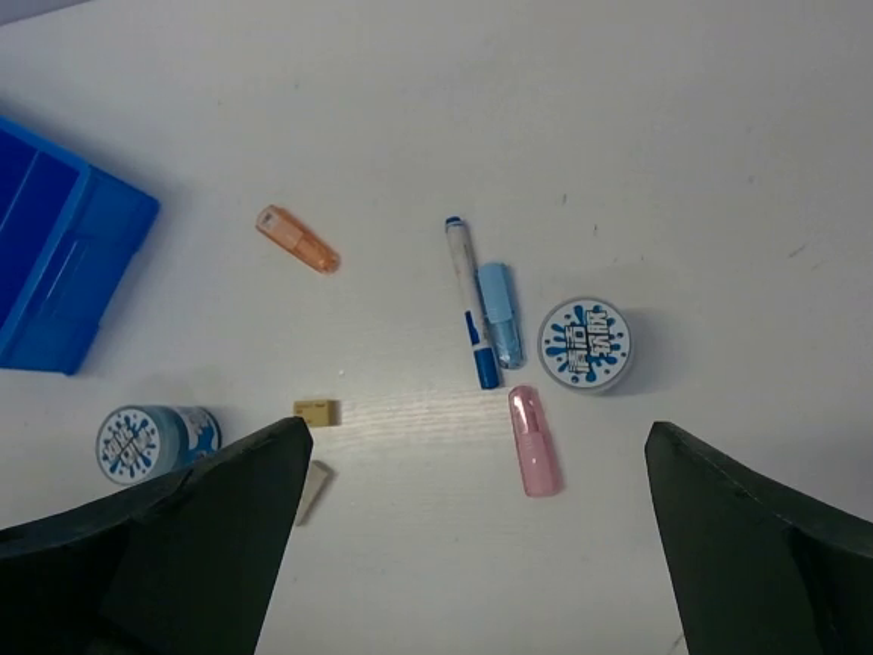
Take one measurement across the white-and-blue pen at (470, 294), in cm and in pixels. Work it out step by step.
Physical size ≈ 14.5 cm
Opposite edges: (453, 216), (491, 388)
Apparent size = √((491 − 453)² + (388 − 216)²) = 176 px
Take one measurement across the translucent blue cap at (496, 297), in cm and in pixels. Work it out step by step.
Physical size ≈ 4.9 cm
Opposite edges: (491, 263), (500, 323)
Apparent size = √((500 − 491)² + (323 − 263)²) = 61 px
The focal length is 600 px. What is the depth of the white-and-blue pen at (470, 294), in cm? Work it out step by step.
Depth = focal length × physical size ÷ apparent size = 600 × 14.5 ÷ 176 = 49.4 cm
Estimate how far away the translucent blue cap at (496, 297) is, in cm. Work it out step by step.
Depth = focal length × physical size ÷ apparent size = 600 × 4.9 ÷ 61 = 48.2 cm
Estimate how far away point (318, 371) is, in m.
0.511
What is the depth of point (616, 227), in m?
0.466
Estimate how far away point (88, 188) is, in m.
0.493
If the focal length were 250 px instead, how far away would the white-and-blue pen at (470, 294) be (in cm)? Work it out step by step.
Depth = focal length × physical size ÷ apparent size = 250 × 14.5 ÷ 176 = 20.6 cm
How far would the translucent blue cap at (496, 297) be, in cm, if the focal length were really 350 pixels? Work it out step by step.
Depth = focal length × physical size ÷ apparent size = 350 × 4.9 ÷ 61 = 28.1 cm
